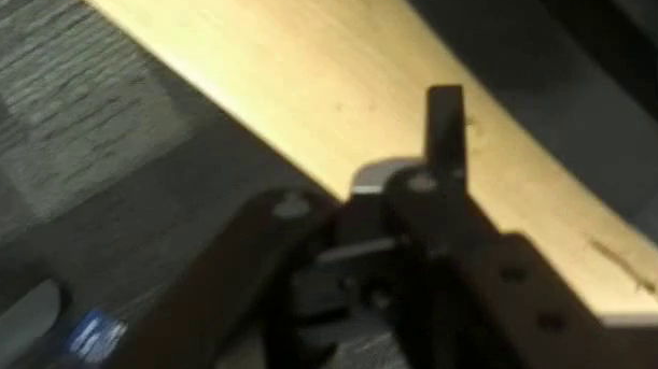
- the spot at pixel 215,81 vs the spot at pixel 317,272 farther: the spot at pixel 215,81
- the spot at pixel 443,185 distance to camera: 12.4 cm
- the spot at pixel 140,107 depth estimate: 111.6 cm
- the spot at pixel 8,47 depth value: 113.9 cm
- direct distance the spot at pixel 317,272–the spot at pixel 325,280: 0.2 cm
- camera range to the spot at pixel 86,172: 115.2 cm
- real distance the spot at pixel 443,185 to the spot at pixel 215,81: 16.5 cm
